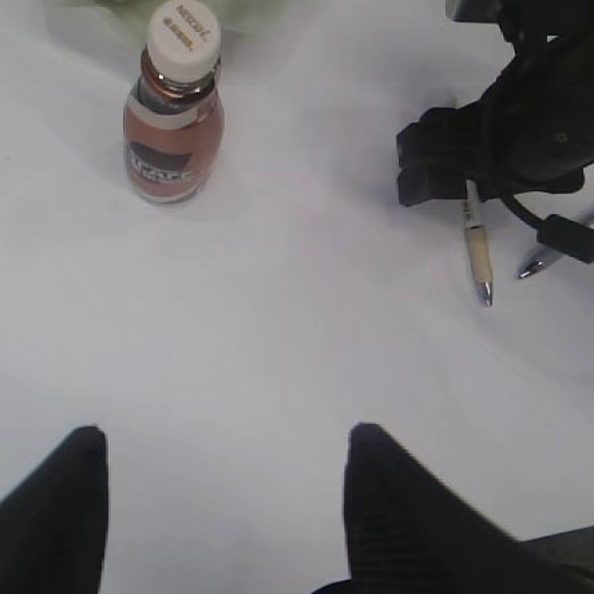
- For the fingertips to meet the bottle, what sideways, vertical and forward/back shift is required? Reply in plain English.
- The fingertips need to go 2.3cm to the left, 4.4cm up and 23.1cm forward.
